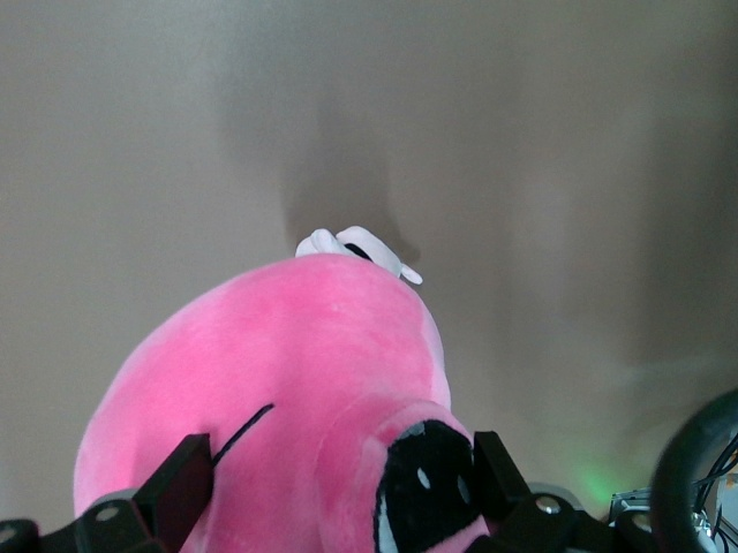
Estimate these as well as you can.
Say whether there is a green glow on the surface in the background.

Yes, at the lower right

Tell me which of the surface at (166, 346) and the surface at (121, 295) sits nearer to the lens.

surface at (166, 346)

At what distance from the camera does the toy at (277, 369) appear? Answer in centimeters. Just the number.

16.3

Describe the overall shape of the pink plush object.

Rounded and bulbous

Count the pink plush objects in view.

There is one pink plush object.

What distance is the surface at (285, 275) from the camera at? Answer in centimeters. Just the number.

19.6

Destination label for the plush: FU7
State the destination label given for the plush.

FU7

